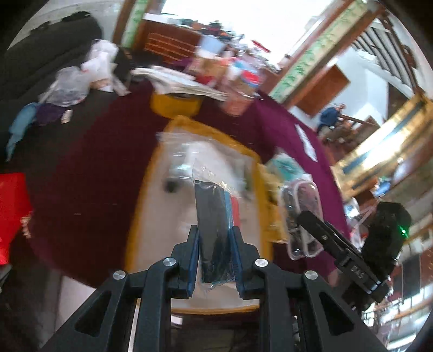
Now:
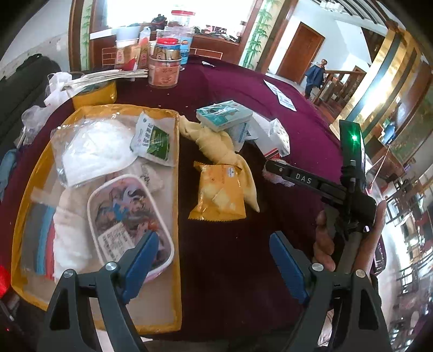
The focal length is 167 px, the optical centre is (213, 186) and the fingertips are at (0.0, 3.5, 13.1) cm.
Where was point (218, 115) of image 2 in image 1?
[287, 171]
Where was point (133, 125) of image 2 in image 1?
[228, 156]
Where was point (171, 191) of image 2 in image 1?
[256, 221]
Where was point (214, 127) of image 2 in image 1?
[284, 181]
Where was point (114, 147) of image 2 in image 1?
[226, 177]
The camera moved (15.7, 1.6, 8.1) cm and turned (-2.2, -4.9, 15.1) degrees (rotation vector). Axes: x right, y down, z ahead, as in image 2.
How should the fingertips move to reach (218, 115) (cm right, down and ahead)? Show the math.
Match in image 1: (287, 171)
Lens distortion: too large to triangulate
Depth: about 21.7 cm
Right of the camera: about 0.7 cm
Down from the camera: about -9.9 cm
Offset = (right, down, depth) - fingertips = (0.7, -9.9, 21.7) - (0.0, 3.5, 13.1) = (0.7, -13.4, 8.6) cm
Between the fingers? no
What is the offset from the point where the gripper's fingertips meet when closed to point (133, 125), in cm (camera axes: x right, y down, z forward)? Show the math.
Match in image 1: (228, 156)
Lens distortion: too large to triangulate
Depth: about 23.1 cm
Right of the camera: about -12.8 cm
Down from the camera: about -9.7 cm
Offset = (right, down, depth) - fingertips = (-12.8, -9.7, 23.1) - (0.0, 3.5, 13.1) = (-12.8, -13.2, 10.0) cm
Between the fingers? no
